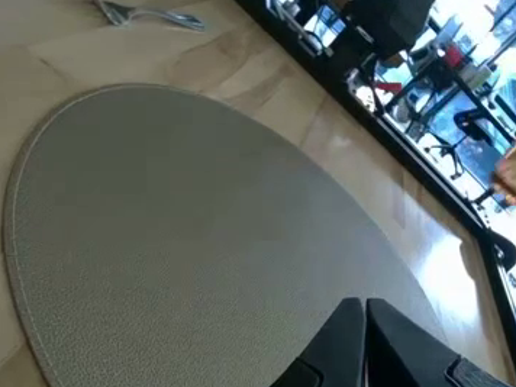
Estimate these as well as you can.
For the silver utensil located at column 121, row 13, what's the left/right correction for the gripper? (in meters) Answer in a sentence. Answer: The arm's lateral step to align the jaws with the silver utensil located at column 121, row 13 is 0.188m to the left.
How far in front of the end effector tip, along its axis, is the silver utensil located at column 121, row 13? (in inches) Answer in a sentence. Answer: Looking down the gripper's axis, the fingertips are behind the silver utensil located at column 121, row 13 by 13.6in.
